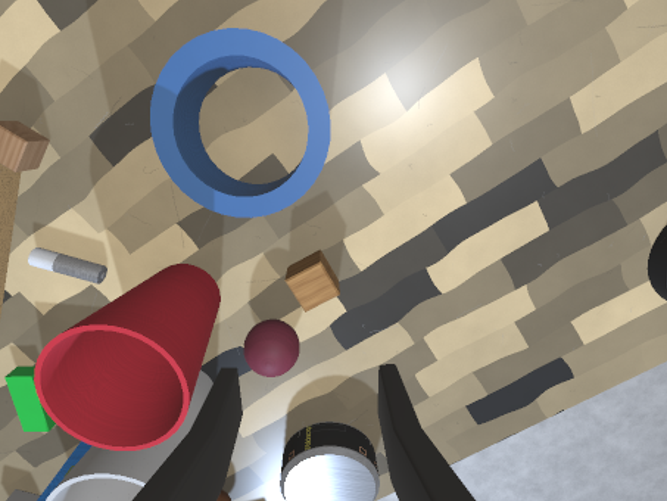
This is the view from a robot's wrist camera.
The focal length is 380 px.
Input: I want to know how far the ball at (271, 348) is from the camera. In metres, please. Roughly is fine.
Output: 0.27 m.
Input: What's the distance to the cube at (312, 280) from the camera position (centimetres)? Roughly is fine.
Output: 26 cm.
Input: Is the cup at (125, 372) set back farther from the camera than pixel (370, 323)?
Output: No.
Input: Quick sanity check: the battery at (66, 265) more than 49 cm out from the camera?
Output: No.
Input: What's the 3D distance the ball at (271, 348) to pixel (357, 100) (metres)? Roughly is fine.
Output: 0.18 m.
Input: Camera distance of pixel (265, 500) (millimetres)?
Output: 367 mm.
